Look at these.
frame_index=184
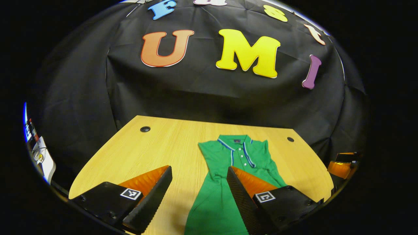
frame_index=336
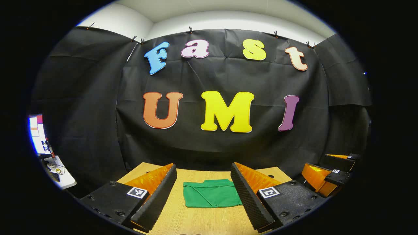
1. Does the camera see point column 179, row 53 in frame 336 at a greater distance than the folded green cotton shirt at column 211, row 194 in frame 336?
Yes
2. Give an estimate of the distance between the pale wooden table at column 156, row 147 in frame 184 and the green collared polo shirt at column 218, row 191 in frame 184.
About 28.7 cm
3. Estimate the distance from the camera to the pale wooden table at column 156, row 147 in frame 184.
About 36.2 cm
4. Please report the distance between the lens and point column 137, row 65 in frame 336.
About 63.9 cm
